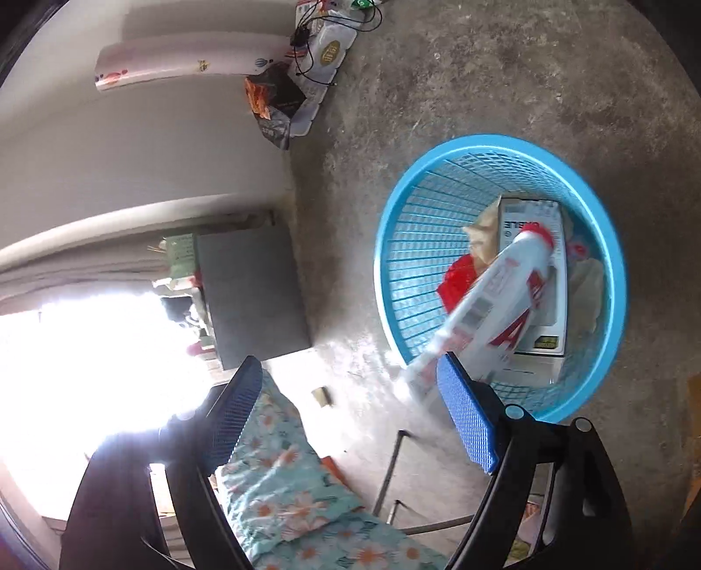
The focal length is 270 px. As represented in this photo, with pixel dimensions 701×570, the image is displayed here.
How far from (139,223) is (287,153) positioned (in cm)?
72.0

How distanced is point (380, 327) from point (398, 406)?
0.221 metres

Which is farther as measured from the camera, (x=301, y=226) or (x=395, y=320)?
(x=301, y=226)

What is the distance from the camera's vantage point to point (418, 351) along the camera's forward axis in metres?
0.285

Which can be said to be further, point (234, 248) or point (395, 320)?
point (234, 248)

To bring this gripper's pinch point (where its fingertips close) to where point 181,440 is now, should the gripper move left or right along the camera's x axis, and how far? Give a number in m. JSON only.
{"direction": "left", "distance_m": 0.052}

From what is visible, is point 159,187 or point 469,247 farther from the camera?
point 159,187

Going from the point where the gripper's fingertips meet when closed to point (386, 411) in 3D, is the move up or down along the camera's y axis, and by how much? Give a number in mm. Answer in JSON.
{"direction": "down", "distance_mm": 314}

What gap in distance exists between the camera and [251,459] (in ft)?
1.369

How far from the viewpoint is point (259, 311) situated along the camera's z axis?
1050 millimetres

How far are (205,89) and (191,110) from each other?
0.435ft

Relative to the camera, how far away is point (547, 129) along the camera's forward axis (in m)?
0.241

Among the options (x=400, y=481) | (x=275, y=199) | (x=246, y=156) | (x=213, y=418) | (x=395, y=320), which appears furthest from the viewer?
(x=275, y=199)

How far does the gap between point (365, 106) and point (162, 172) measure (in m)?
0.770

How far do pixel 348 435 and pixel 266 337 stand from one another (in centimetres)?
52.7

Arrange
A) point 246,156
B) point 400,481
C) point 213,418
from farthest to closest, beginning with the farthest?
point 246,156 → point 400,481 → point 213,418

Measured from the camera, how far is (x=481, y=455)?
0.202 ft

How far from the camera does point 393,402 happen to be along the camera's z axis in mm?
682

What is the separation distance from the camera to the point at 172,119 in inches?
30.09

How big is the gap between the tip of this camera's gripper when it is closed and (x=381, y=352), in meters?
0.580

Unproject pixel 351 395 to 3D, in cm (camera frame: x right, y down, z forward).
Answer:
(1.5, 37.3, 90.0)

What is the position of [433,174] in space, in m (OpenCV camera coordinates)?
(0.077, -0.103, 0.216)

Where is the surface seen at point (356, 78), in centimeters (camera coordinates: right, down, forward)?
(2.5, -56.0, 55.5)

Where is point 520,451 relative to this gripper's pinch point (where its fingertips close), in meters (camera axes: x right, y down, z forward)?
(0.046, 0.007, -0.078)

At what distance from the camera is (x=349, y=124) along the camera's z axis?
627 mm

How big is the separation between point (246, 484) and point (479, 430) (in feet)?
1.536

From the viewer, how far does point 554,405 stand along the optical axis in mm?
143
